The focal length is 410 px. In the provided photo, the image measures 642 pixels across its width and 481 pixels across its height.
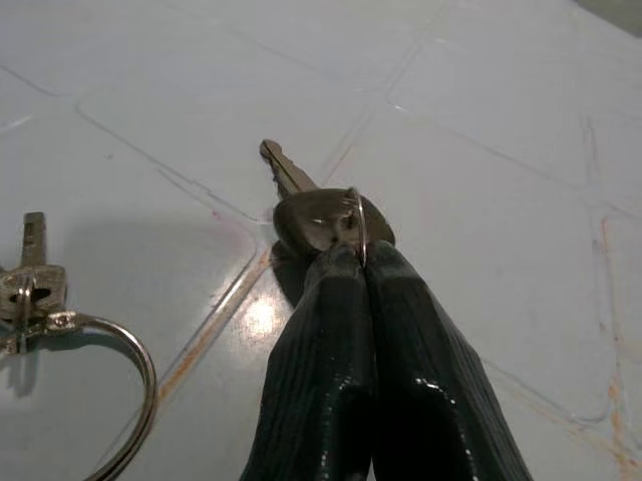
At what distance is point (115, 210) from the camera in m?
0.126

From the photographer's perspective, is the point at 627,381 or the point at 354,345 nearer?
the point at 354,345

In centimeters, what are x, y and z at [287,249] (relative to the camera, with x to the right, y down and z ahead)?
(-1.0, 0.5, 12.2)

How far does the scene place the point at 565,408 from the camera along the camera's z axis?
109 mm

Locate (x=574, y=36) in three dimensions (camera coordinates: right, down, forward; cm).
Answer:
(18.7, -14.5, 30.2)

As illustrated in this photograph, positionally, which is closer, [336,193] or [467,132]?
[336,193]

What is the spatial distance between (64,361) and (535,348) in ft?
0.404

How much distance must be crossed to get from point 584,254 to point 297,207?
4.27 inches

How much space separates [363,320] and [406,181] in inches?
4.06

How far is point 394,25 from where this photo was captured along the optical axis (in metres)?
0.263

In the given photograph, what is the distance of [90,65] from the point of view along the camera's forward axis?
0.173 m

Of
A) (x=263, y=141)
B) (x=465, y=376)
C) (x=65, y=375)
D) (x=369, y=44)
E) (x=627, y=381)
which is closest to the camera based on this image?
(x=465, y=376)

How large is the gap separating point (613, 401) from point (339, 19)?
24.1 cm

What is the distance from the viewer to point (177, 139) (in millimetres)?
151

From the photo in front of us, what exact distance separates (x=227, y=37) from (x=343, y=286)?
18.7 cm

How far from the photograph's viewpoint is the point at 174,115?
160 millimetres

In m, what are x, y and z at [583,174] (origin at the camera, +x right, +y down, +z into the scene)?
(0.118, -0.026, 0.184)

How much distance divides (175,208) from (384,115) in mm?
107

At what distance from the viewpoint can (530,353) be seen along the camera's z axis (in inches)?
4.66

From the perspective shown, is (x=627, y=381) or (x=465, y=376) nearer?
(x=465, y=376)

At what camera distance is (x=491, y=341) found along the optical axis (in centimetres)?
11.9

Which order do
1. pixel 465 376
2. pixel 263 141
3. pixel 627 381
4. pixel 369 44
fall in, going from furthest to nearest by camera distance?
pixel 369 44 → pixel 263 141 → pixel 627 381 → pixel 465 376

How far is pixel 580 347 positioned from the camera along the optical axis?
0.122 m
